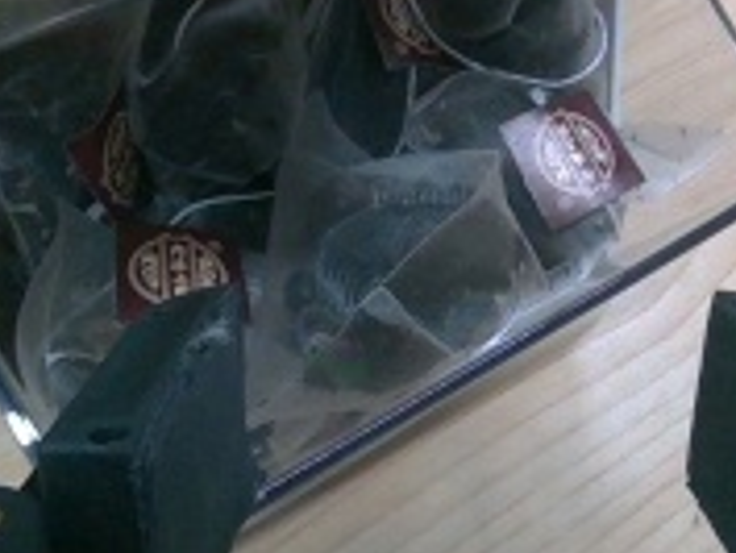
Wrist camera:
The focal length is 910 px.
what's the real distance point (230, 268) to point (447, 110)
5 centimetres
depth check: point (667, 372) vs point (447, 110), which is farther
point (667, 372)
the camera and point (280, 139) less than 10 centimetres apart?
nope
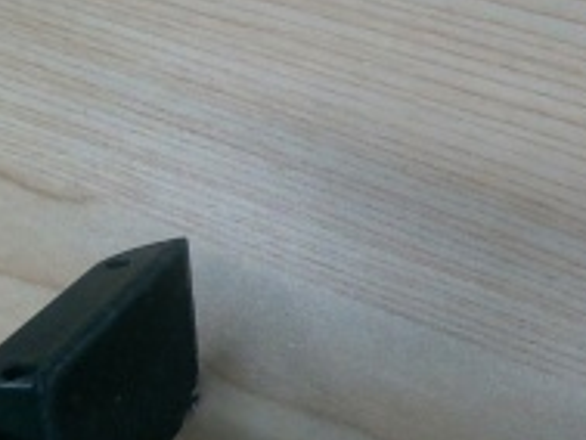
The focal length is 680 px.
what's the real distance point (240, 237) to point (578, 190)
6 centimetres
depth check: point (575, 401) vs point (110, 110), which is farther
point (110, 110)
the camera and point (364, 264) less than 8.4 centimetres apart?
nope
